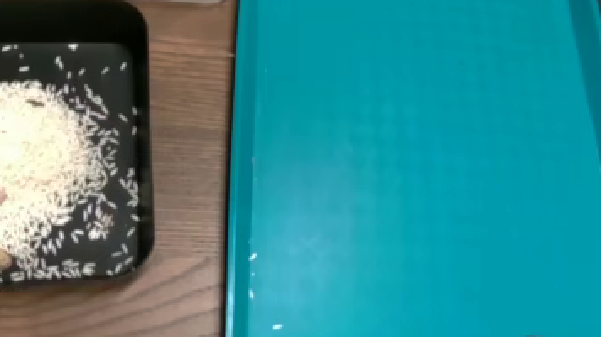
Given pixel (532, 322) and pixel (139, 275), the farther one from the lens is pixel (532, 322).
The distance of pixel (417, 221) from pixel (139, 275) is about 19 cm.
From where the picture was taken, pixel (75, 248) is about 33 cm away.
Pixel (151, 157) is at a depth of 33 cm.
